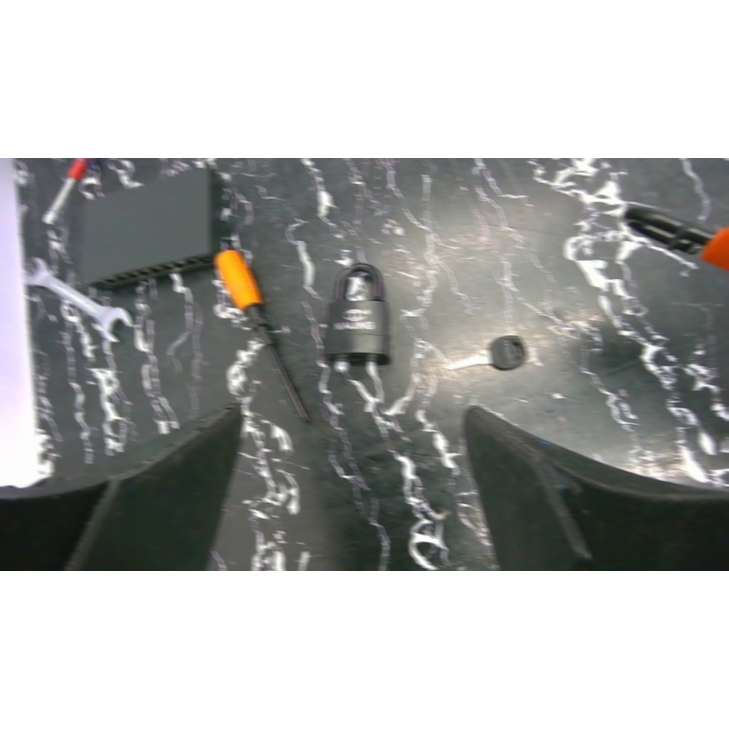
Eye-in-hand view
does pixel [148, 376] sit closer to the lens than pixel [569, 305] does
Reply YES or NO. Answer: NO.
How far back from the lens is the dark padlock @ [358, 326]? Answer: 30.7 cm.
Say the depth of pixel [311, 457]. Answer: 32.4 cm.
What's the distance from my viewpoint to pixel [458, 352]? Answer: 31.0 cm.
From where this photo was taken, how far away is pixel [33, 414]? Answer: 41.0 cm.
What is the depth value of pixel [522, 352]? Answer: 29.3 cm.
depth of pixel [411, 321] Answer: 32.4 cm.
